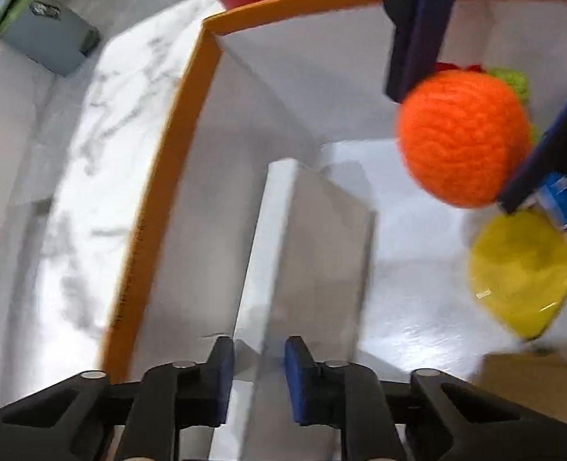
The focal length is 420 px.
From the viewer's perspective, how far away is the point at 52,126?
126.2 centimetres

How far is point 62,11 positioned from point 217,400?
1.534 metres

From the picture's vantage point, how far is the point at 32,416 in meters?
0.071

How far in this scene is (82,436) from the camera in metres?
0.069

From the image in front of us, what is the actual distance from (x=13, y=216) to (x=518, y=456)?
1.502 m

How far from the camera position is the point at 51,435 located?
6.2 centimetres

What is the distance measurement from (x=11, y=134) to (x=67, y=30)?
41.4 cm

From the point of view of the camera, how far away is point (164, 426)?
7.2 centimetres

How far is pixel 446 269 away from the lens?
16.1 cm

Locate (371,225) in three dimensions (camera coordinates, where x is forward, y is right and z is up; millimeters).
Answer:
(182, 39, 3)

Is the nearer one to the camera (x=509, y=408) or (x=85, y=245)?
(x=509, y=408)

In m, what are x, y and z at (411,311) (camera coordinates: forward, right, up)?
(0.163, 0.052, -0.032)

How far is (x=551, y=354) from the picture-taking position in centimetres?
13.1

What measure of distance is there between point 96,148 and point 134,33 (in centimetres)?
13.3

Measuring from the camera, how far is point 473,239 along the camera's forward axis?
0.523 feet

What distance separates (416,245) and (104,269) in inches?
8.05

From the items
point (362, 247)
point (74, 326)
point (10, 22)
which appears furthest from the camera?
point (10, 22)

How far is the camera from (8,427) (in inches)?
2.35

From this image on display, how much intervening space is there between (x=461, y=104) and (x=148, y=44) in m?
0.315

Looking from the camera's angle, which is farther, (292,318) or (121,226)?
(121,226)

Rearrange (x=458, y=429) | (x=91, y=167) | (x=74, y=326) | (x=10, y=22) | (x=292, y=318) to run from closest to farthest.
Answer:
(x=458, y=429), (x=292, y=318), (x=74, y=326), (x=91, y=167), (x=10, y=22)

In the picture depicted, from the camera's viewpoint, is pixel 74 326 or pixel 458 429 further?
pixel 74 326

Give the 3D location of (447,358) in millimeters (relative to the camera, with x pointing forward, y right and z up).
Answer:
(150, 65, -49)
